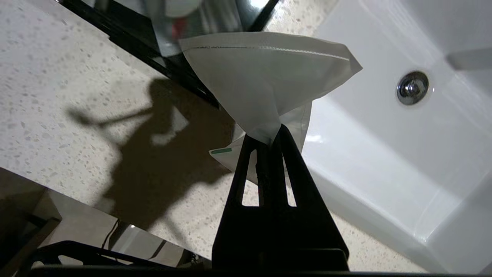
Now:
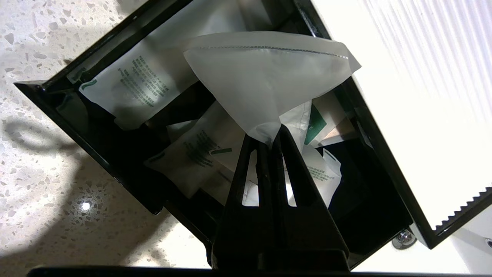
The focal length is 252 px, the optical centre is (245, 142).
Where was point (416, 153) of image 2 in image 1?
out of view
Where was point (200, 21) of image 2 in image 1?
out of view
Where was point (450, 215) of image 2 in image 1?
out of view
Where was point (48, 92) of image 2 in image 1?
moved
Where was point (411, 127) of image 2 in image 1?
out of view
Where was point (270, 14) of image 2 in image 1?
out of view
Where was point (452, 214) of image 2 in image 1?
out of view
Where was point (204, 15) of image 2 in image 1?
out of view
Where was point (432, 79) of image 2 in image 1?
out of view
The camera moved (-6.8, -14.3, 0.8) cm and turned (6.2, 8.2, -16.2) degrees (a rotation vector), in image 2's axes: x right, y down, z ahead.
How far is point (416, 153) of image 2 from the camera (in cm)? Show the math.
In image 1: out of view, so can't triangulate
Depth by eye ≈ 14.3 cm
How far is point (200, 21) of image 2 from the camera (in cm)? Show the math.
In image 1: out of view, so can't triangulate
Depth by eye ≈ 13.6 cm
